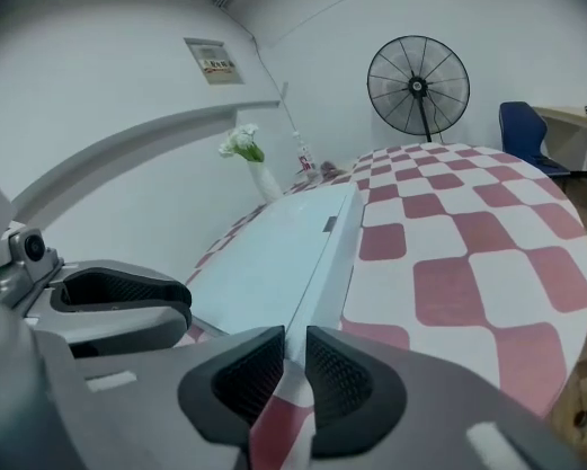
**Question:** Camera-to-spot at x=427, y=337 range?
(a) 12.7 inches
(b) 4.0 inches
(c) 5.9 inches
(d) 8.7 inches
**Answer:** (b)

**Question:** Camera-to-spot at x=405, y=206 range?
(a) 2.3 inches
(b) 4.9 inches
(c) 22.3 inches
(d) 10.4 inches
**Answer:** (d)

**Question:** Camera-to-spot at x=399, y=334 range?
(a) 4.6 inches
(b) 1.2 inches
(c) 0.6 inches
(d) 2.4 inches
**Answer:** (a)

**Question:** Camera-to-spot at x=426, y=187 range?
(a) 11.0 inches
(b) 21.2 inches
**Answer:** (a)

**Question:** Camera-to-spot at x=305, y=159 range?
(a) 25.2 inches
(b) 44.9 inches
**Answer:** (a)

**Question:** Camera-to-spot at x=394, y=108 range?
(a) 40.4 inches
(b) 66.3 inches
**Answer:** (a)

**Question:** So how far away from us is the spot at x=298, y=391 in this picture?
(a) 4.5 inches
(b) 9.1 inches
(c) 6.4 inches
**Answer:** (a)

